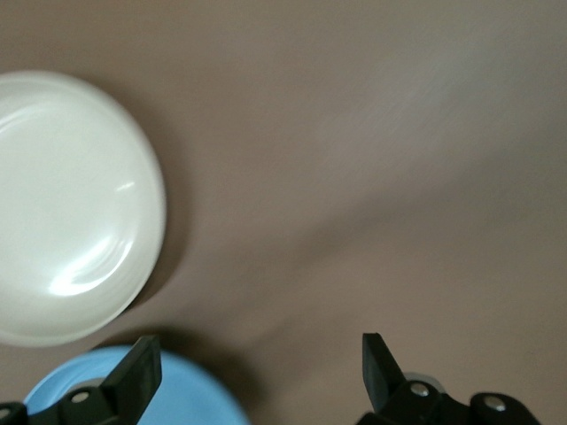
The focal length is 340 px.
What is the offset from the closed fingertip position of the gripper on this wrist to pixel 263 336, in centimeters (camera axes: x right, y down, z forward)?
(-0.7, 3.8, 10.7)

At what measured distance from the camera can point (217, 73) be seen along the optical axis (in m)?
0.260

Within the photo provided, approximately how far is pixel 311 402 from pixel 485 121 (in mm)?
253

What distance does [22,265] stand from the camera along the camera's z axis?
0.278 m

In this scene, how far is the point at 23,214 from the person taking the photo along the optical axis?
10.94 inches

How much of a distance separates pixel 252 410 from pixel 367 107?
254 millimetres

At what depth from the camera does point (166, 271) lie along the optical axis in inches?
10.74

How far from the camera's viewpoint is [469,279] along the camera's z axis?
0.257m

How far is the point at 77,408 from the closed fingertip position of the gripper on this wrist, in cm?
8.3

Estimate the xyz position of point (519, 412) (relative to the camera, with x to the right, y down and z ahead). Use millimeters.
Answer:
(63, 54, 92)

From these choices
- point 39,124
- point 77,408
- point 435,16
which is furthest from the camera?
point 39,124

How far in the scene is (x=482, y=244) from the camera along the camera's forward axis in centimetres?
25.5

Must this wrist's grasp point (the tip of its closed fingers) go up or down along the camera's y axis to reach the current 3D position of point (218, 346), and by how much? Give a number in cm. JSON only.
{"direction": "down", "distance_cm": 4.6}

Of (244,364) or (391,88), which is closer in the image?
(391,88)

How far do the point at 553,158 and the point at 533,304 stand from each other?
0.356ft

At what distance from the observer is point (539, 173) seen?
0.249m

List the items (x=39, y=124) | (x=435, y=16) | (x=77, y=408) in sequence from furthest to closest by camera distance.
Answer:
1. (x=39, y=124)
2. (x=435, y=16)
3. (x=77, y=408)

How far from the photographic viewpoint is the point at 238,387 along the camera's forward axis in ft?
0.898

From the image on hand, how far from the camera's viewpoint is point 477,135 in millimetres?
250

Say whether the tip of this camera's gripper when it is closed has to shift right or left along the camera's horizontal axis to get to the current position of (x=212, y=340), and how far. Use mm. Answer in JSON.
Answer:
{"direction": "left", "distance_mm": 48}

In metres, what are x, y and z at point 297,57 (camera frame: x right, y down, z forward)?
(0.009, -0.117, 0.256)

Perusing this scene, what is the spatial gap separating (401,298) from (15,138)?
332 mm

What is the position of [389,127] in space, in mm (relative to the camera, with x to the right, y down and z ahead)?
(77, -65, 254)

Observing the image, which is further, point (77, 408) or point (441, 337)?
point (441, 337)

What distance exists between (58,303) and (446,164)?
32.0 cm

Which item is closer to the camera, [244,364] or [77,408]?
[77,408]

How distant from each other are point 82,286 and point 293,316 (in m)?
0.170
